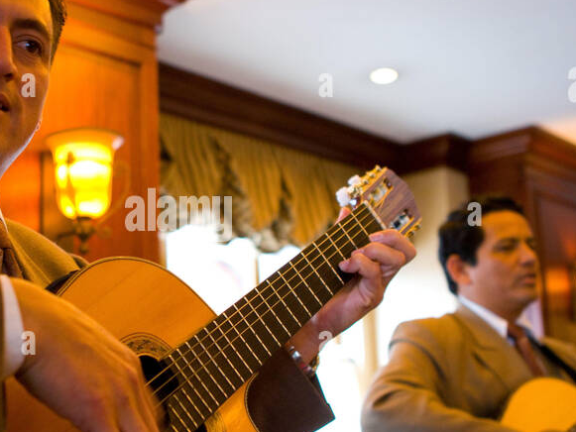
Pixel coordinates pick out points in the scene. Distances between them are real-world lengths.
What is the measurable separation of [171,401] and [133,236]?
9.85 feet

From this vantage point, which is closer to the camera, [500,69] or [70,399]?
[70,399]

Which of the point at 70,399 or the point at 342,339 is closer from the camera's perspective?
the point at 70,399

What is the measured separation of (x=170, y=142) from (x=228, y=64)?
0.60 meters

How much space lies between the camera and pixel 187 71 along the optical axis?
5.42 metres

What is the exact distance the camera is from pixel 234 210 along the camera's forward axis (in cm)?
564

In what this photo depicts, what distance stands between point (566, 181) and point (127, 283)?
6.85 meters

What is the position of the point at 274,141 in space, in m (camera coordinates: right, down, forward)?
(-0.11, -0.53, 6.13)

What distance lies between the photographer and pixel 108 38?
4040 mm

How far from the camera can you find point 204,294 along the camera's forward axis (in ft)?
18.2

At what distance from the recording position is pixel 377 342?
6.95 m

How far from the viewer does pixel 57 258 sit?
1.34 metres

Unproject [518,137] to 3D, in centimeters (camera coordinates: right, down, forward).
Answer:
(175, -60, 687)

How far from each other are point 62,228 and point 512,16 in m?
2.77

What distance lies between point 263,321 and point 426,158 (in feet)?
19.5

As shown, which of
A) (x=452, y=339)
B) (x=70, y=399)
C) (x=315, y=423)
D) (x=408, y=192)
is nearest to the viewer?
(x=70, y=399)

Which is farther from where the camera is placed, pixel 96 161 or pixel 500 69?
pixel 500 69

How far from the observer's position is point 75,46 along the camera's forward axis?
388 centimetres

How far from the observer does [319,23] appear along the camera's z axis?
189 inches

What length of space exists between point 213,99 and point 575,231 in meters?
3.54

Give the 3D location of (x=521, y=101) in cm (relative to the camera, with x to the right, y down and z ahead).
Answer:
(162, -79, 627)

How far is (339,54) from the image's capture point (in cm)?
522

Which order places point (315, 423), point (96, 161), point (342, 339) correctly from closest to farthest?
point (315, 423) < point (96, 161) < point (342, 339)
